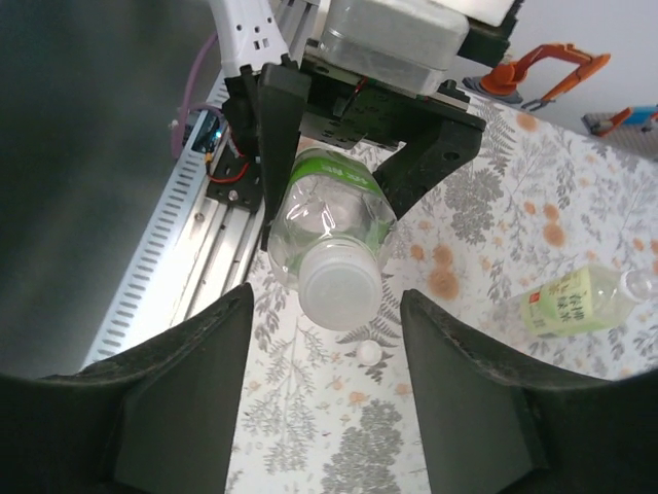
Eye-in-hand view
- Let me know whether the loose white cap exceeds 2 cm in width.
- yes
- Depth check: which is nearer the camera, the pale bottle or the loose white cap? Answer in a sentence.
- The pale bottle is closest.
